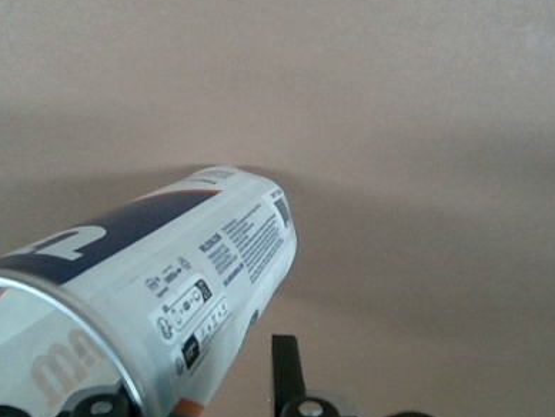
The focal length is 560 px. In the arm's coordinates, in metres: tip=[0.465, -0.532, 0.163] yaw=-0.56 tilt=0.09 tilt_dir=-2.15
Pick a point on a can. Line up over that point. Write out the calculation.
Can: pixel (143, 297)
Going straight down, the gripper lands at: (237, 233)
Offset right in the image ≈ -0.014 m
Offset up in the image ≈ 0.042 m (measured parallel to the ground, though from here the point appears below the landing spot)
Image right, in the arm's axes = (cos(yaw), sin(yaw)) = (cos(-0.56), sin(-0.56)) = (0.847, -0.531)
Image up, in the arm's axes = (-sin(yaw), cos(yaw)) = (0.531, 0.847)
Move = offset right · image right + offset up · image up = -0.014 · (0.847, -0.531) + 0.042 · (0.531, 0.847) = (0.010, 0.043) m
Target = tip + move = (0.465, -0.532) + (0.010, 0.043) = (0.475, -0.489) m
Length of the move = √(0.010² + 0.043²) = 0.044 m
Lined up before the move (within 0.02 m)? 0.044 ≥ 0.02, so no
